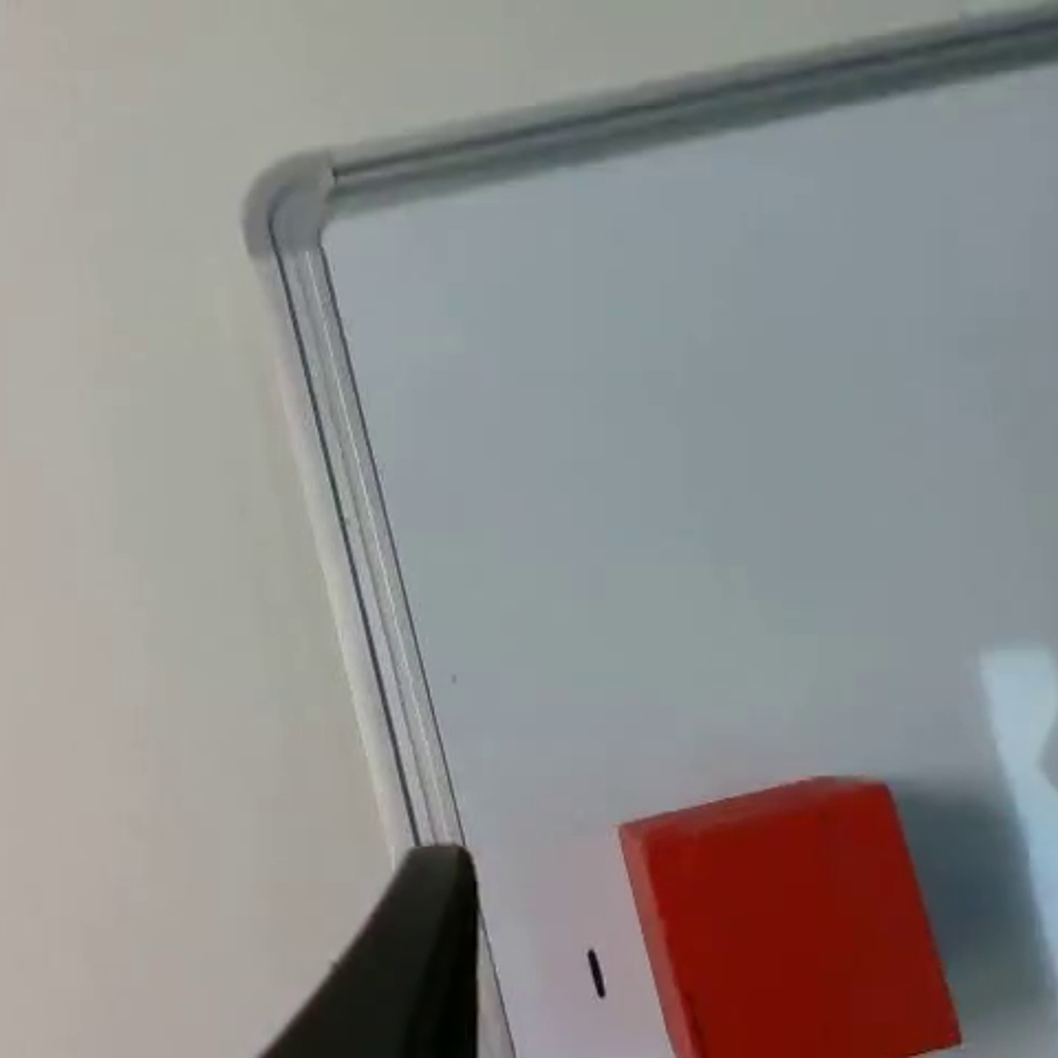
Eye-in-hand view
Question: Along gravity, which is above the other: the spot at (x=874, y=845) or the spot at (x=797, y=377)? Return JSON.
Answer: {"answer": "spot at (x=874, y=845)"}

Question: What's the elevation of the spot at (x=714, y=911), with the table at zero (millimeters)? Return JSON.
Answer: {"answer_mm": 54}

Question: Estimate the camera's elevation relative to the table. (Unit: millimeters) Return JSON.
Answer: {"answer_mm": 319}

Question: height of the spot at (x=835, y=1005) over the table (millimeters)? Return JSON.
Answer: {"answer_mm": 54}

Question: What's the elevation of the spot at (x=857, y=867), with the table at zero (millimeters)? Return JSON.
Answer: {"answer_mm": 54}

